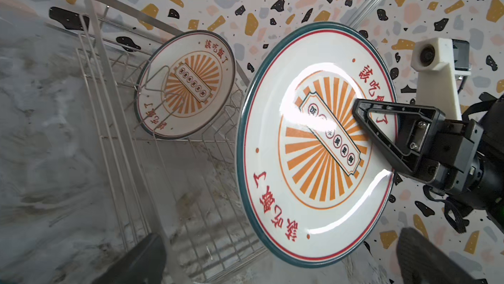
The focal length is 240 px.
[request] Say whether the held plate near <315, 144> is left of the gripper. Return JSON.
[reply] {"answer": false}
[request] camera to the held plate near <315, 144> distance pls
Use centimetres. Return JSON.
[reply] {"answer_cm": 19.4}
